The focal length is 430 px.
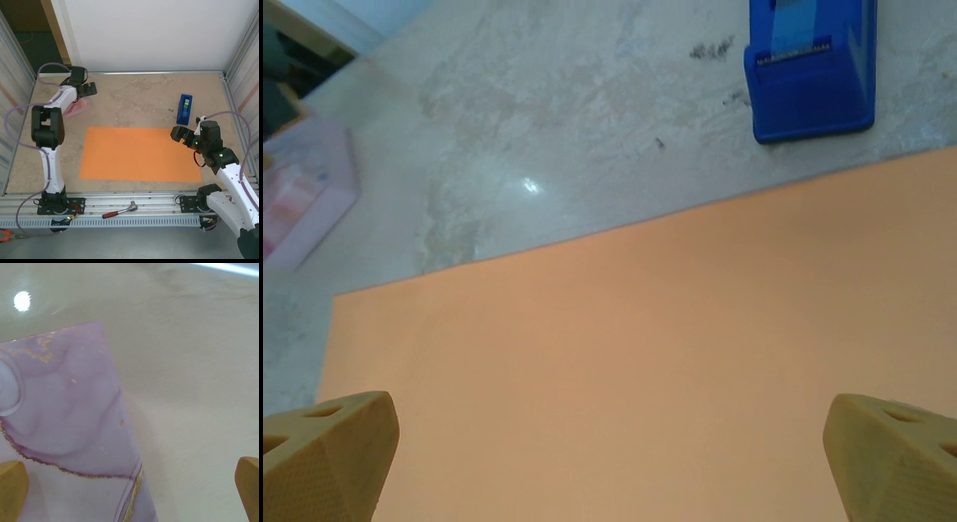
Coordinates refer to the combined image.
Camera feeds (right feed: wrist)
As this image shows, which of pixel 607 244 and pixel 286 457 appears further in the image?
pixel 607 244

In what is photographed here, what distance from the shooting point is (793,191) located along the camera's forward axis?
0.241m

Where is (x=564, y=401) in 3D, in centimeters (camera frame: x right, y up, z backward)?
(-2.9, -9.6, -28.5)

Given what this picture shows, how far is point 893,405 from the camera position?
0.275ft

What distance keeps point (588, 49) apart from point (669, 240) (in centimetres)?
19.6

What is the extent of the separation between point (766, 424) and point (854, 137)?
160 millimetres

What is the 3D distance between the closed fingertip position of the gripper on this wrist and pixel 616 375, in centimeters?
18.1

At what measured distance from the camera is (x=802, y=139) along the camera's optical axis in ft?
0.807

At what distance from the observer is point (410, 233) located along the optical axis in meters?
0.432

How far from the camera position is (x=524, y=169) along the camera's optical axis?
367mm

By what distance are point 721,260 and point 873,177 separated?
90 mm

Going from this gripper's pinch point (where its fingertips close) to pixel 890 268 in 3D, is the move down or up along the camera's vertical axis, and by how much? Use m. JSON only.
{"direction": "up", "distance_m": 0.029}

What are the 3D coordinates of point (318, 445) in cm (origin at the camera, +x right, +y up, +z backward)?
(-4.9, -3.2, -7.2)

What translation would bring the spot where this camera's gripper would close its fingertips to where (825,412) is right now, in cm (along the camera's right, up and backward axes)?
(10.5, -4.1, -11.1)

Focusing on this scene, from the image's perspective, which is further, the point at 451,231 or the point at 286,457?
the point at 451,231

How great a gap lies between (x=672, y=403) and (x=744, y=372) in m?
0.046

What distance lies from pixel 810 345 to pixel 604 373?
0.123 meters

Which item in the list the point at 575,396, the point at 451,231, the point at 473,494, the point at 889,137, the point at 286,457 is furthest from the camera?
the point at 451,231

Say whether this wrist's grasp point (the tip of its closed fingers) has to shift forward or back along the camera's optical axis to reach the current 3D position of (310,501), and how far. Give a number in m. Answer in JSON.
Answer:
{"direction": "back", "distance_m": 0.024}

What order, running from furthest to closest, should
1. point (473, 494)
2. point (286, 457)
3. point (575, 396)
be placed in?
point (473, 494)
point (575, 396)
point (286, 457)

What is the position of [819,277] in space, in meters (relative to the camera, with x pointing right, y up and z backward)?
(0.111, -0.010, -0.222)

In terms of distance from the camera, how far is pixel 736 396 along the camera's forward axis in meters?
0.229

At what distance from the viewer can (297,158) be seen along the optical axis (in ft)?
1.676

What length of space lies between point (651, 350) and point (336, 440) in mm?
202

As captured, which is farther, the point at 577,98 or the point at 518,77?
the point at 518,77

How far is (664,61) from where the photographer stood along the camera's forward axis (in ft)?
1.038

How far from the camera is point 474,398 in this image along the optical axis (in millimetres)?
328
